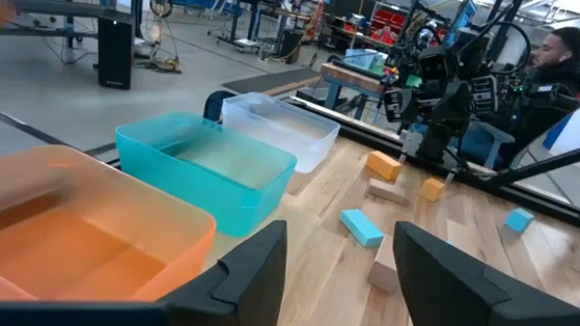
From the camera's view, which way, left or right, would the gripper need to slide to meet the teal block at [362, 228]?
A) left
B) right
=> B
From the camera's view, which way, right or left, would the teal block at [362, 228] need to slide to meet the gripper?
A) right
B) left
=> B
